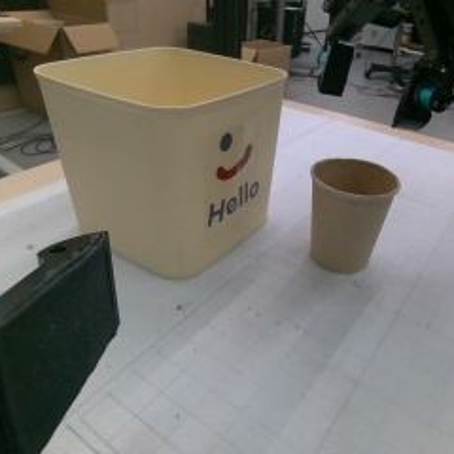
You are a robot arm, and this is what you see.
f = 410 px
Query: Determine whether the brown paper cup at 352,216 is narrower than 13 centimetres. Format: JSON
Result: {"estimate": true}
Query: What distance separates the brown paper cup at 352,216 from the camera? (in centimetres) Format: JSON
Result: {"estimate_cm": 32.4}
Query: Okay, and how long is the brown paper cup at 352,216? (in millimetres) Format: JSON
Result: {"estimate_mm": 99}
